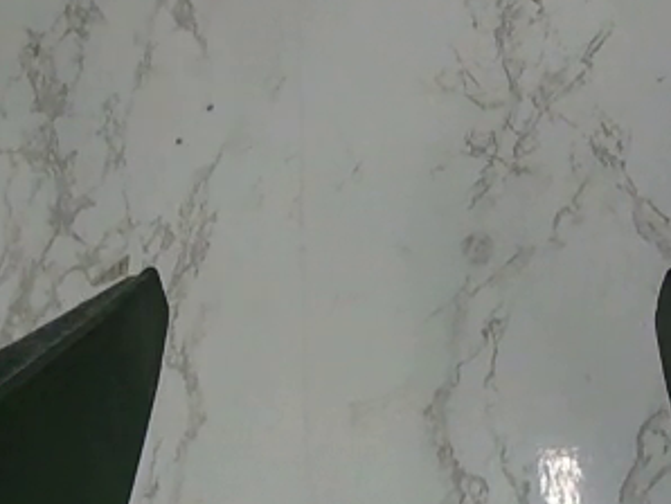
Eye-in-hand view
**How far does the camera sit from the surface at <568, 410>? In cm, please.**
around 30.1 centimetres

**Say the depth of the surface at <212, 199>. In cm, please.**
around 41.0 centimetres

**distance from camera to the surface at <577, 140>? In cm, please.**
around 31.5 centimetres

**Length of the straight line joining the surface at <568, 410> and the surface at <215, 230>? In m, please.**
around 0.182 metres

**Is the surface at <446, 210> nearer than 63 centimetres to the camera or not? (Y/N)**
Y

